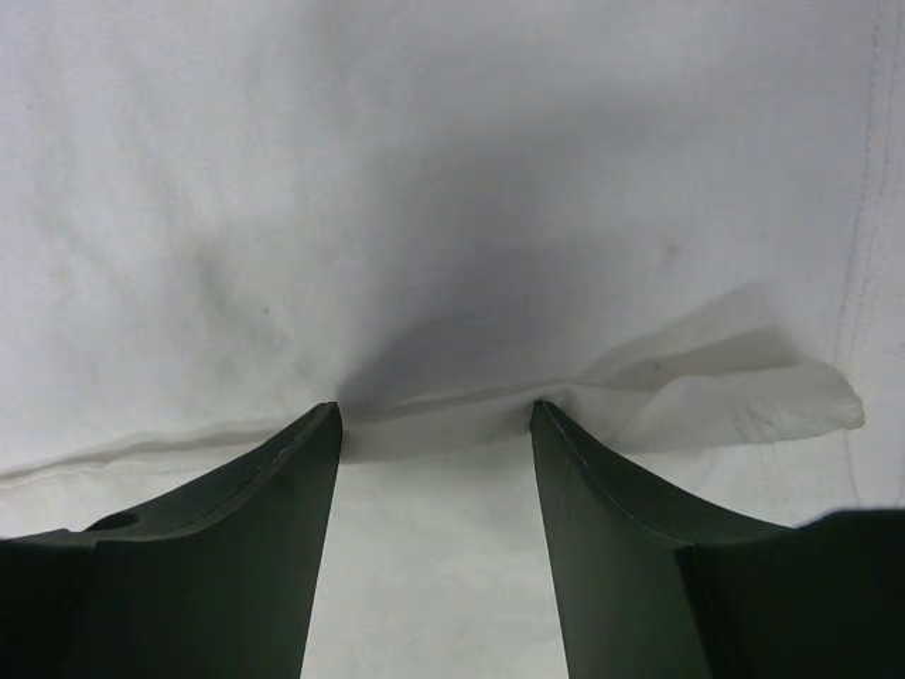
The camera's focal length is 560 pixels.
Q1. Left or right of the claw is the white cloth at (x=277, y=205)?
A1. left

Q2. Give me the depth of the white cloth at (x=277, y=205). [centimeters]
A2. around 13 cm

